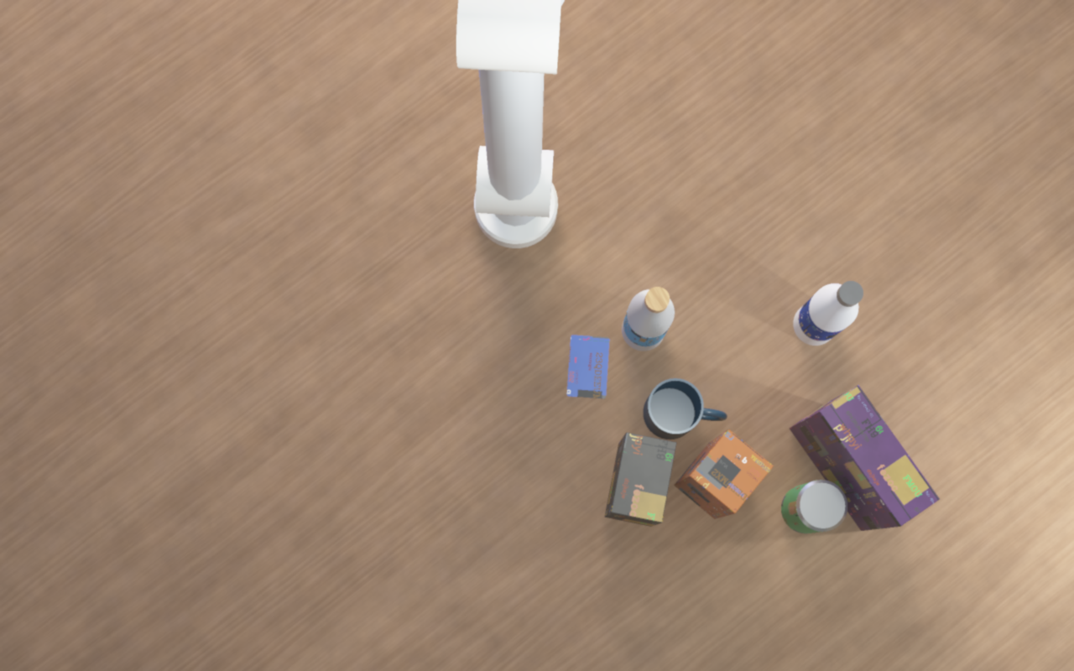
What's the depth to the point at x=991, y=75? 2.04 m.
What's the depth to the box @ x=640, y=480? 1.78 m.
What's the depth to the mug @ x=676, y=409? 1.96 m.
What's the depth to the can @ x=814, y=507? 1.82 m.
